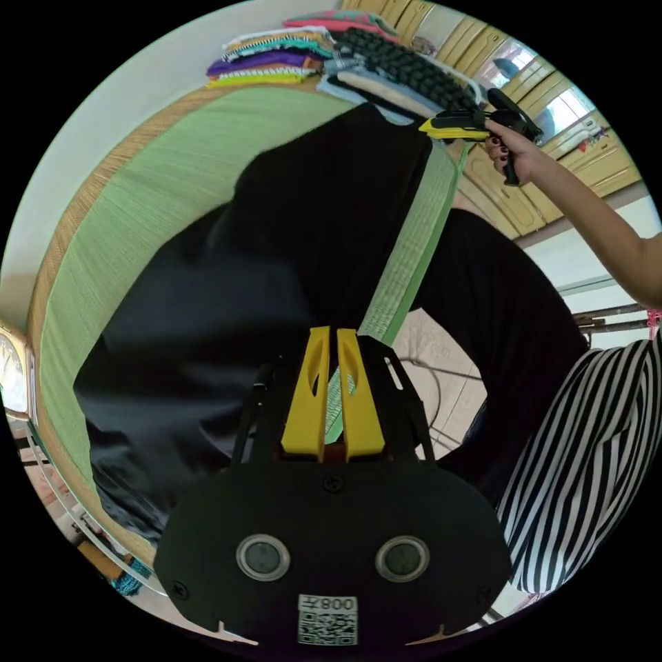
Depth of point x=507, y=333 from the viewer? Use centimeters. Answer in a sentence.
Point x=507, y=333 lies at roughly 19.6 centimeters from the camera.
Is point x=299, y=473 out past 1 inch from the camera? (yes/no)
Yes
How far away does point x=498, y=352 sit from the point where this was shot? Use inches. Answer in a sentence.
Point x=498, y=352 sits 8.3 inches from the camera.
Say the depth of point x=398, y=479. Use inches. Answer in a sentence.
In camera coordinates, point x=398, y=479 has a depth of 1.8 inches.
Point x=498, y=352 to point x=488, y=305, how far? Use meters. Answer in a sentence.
The segment joining point x=498, y=352 and point x=488, y=305 has a length of 0.065 meters.
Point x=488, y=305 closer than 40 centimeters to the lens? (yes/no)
Yes
